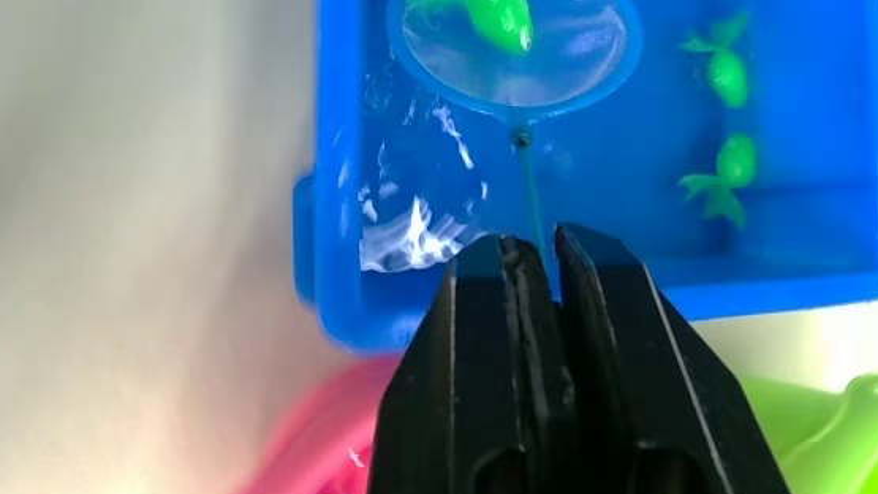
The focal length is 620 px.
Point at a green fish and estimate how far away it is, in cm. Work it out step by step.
Position in the image: (737, 157)
Edges: (708, 218), (726, 139)
Size in the image = √((726 - 708)² + (218 - 139)²) = 81 px
True size ≈ 3.3 cm
Depth = focal length × true size / size in the image = 620 × 3.3 / 81 = 25.3 cm
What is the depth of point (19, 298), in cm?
17.8
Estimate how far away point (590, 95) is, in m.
0.20
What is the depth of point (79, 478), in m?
0.18
